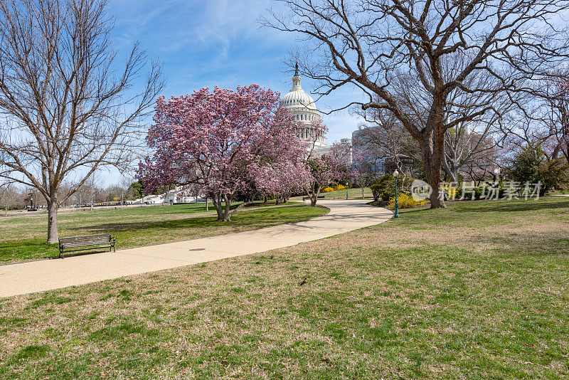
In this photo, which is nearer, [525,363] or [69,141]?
[525,363]

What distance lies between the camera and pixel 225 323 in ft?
14.1

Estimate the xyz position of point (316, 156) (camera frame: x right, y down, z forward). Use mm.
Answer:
(4666, -4871, 45750)

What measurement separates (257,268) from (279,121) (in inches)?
566

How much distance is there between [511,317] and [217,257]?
266 inches

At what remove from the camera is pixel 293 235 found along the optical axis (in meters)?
12.9

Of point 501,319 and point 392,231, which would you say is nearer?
point 501,319

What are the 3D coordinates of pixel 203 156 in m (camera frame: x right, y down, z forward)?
(-4.63, -1.92, 18.03)

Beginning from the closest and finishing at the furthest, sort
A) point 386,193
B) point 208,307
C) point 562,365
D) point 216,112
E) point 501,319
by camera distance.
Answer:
point 562,365
point 501,319
point 208,307
point 216,112
point 386,193

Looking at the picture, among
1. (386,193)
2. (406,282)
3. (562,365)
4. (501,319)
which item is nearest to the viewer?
(562,365)

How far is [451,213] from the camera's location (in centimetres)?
1756

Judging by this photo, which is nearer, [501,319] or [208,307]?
[501,319]

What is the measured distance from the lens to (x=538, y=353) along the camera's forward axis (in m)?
3.27

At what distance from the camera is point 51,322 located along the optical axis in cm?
449

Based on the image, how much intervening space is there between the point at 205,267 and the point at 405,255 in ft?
16.4

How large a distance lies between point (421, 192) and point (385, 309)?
2551 centimetres

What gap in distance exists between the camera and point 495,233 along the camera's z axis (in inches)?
424

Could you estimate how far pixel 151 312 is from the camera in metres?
4.77

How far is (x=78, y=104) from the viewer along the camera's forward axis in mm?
11711

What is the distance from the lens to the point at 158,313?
472 centimetres

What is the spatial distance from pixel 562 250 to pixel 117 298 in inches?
389

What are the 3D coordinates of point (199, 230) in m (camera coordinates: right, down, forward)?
(-4.38, 2.07, 16.36)

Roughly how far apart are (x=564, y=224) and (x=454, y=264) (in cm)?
818
